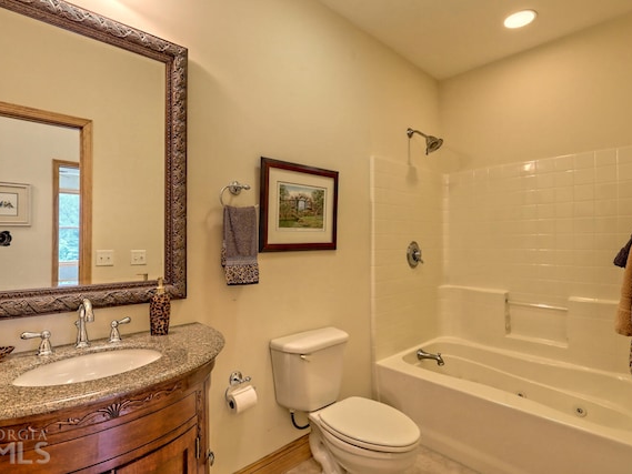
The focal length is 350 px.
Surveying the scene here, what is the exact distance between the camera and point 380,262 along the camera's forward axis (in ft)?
7.93

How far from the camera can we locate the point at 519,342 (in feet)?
8.49

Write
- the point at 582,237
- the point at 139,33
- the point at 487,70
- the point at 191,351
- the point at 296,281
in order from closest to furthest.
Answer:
the point at 191,351
the point at 139,33
the point at 296,281
the point at 582,237
the point at 487,70

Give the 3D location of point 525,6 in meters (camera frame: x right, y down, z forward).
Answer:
(1.25, -1.37, 2.12)

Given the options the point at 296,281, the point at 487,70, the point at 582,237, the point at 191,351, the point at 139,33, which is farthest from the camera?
the point at 487,70

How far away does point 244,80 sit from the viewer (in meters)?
1.72

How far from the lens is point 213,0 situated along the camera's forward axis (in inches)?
63.0

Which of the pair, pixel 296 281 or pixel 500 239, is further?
pixel 500 239

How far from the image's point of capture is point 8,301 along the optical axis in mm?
1092

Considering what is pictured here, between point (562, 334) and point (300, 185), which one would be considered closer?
point (300, 185)

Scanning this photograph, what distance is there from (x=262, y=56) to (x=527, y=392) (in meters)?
2.65

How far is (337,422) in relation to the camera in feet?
5.57

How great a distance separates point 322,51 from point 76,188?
1558 millimetres

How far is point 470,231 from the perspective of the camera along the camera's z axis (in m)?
2.89

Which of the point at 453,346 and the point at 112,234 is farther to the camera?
the point at 453,346

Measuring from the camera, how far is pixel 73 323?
4.00ft

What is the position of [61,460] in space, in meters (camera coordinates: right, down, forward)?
(-0.58, 0.51, 0.79)

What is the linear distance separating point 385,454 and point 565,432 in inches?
33.8

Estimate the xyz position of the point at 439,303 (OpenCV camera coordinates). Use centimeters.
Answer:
(104, 56, 299)

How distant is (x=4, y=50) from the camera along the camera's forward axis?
3.68 ft

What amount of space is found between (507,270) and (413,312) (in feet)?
2.52

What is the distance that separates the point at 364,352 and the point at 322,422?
0.69 metres

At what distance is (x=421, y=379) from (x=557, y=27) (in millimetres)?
2432
